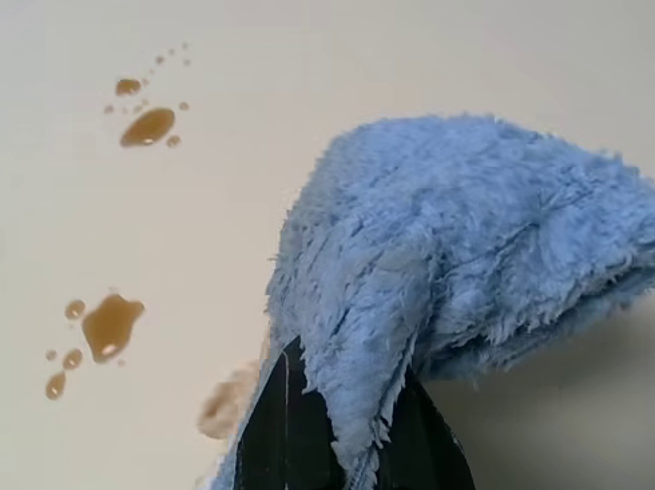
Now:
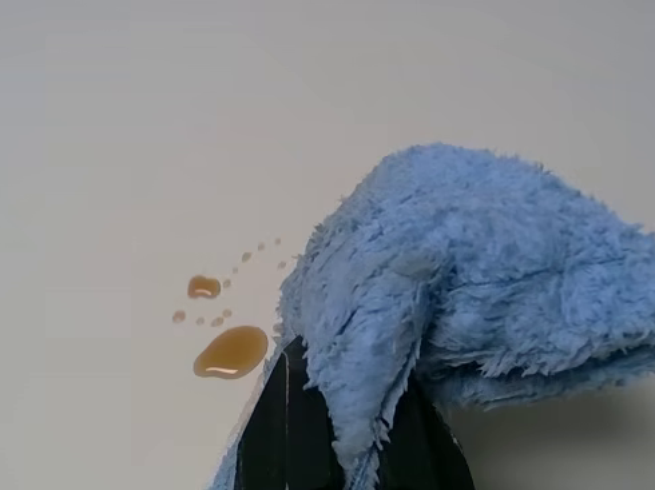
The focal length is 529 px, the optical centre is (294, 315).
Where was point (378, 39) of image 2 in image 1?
out of view
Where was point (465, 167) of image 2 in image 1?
moved
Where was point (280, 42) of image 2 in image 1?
out of view
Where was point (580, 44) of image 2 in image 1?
out of view
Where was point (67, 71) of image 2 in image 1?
out of view
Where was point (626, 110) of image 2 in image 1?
out of view
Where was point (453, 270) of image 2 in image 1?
moved
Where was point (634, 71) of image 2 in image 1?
out of view
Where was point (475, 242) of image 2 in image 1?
moved
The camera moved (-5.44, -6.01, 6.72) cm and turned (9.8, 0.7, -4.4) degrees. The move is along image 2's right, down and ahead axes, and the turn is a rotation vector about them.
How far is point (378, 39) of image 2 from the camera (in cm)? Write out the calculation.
Match in image 1: out of view, so can't triangulate
Estimated depth ~ 32.4 cm
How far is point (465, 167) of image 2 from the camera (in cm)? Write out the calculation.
Match in image 1: it moved, so can't triangulate
Estimated depth ~ 11.0 cm
